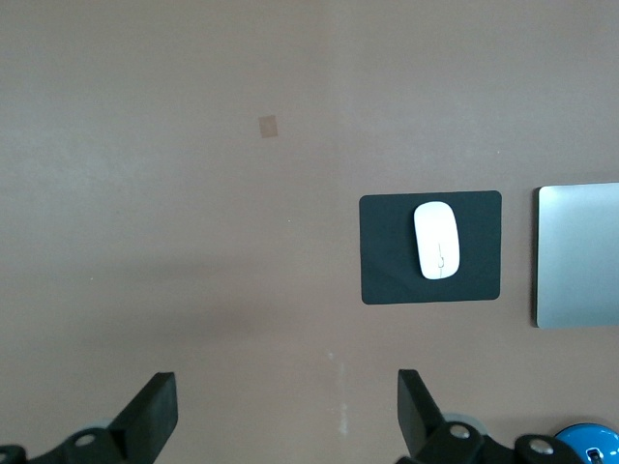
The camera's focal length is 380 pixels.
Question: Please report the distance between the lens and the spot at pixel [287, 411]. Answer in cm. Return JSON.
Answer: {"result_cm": 58.1}

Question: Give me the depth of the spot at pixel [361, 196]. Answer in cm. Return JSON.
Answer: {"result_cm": 54.4}

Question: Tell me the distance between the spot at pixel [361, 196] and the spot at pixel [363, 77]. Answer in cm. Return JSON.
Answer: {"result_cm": 16.6}

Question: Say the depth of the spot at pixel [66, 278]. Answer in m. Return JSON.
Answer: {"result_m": 0.557}

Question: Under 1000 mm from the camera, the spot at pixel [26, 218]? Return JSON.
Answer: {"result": true}

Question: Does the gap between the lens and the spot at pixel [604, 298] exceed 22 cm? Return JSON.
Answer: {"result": true}

